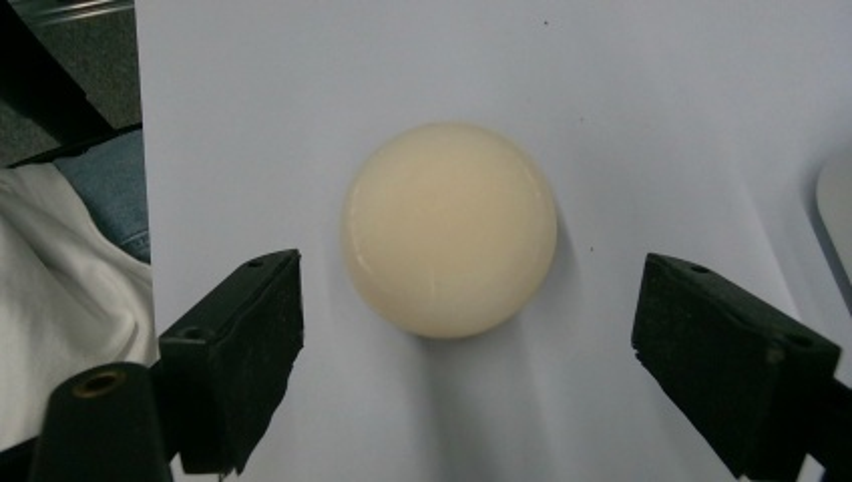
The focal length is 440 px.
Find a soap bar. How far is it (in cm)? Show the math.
Position in the image: (449, 229)
Opposite edges: (449, 123), (449, 338)
Apparent span = 338 − 123 = 215 px
True span ≈ 6.4 cm
Distance = focal length × true span / apparent span = 440 × 6.4 / 215 = 13.1 cm
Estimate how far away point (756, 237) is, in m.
0.153
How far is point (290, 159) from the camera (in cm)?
17.1
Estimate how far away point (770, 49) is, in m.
0.172
